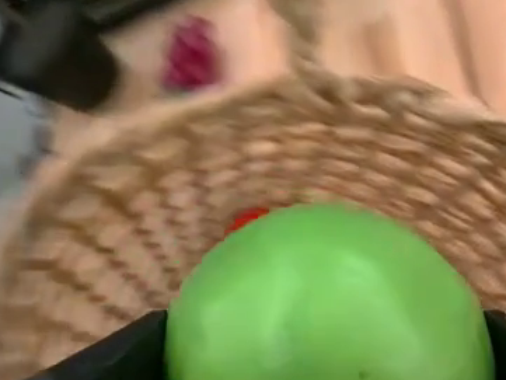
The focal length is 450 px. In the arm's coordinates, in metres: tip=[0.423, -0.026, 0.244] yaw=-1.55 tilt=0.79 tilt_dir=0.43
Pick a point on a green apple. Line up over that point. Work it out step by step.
Green apple: at (327, 344)
Going straight down, the gripper lands at: (331, 325)
Offset right in the image ≈ 0.009 m
Offset up in the image ≈ -0.009 m
Image right, in the arm's axes = (cos(yaw), sin(yaw)) = (cos(-1.55), sin(-1.55)) = (0.021, -1.000)
Image up, in the arm's axes = (-sin(yaw), cos(yaw)) = (1.000, 0.021)
Move = offset right * image right + offset up * image up = 0.009 * (0.021, -1.000) + (-0.009) * (1.000, 0.021) = (-0.009, -0.009) m
New position = tip + move = (0.423, -0.026) + (-0.009, -0.009) = (0.414, -0.035) m
Distance to move = sqrt((-0.009)^2 + (-0.009)^2) = 0.013 m
Lined up to begin with (within 0.02 m)? 0.013 < 0.02, so yes
